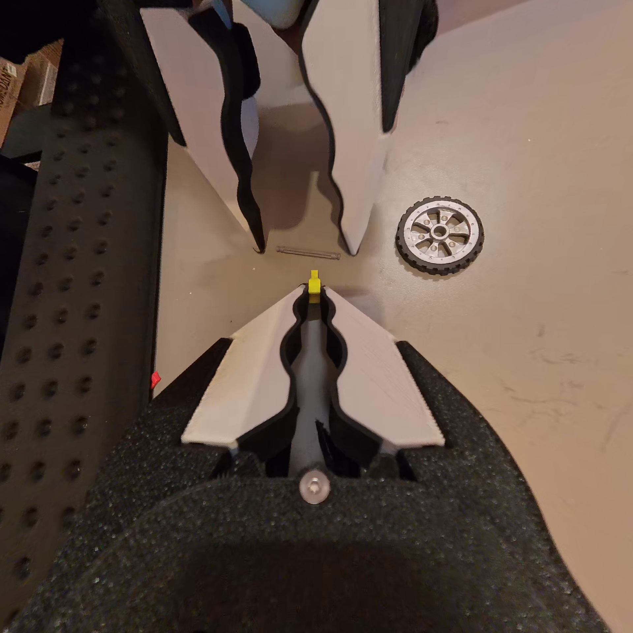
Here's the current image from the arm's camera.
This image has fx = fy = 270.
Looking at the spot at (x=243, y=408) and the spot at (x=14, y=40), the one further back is the spot at (x=14, y=40).
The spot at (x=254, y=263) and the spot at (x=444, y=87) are 17.1 centimeters apart.
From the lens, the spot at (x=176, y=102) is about 10.5 centimeters away.
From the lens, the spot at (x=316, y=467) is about 13.7 centimeters away.
